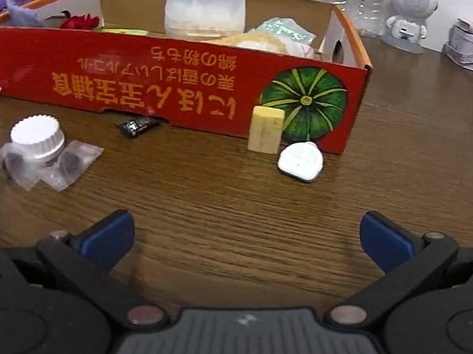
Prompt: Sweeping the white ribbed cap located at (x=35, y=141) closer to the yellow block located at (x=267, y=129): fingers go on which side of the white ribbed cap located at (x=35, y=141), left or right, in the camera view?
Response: Left

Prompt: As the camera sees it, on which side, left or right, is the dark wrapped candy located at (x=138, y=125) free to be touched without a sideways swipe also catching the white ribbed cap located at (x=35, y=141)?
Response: Right

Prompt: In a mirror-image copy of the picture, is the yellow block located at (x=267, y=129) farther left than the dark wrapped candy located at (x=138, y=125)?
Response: Yes

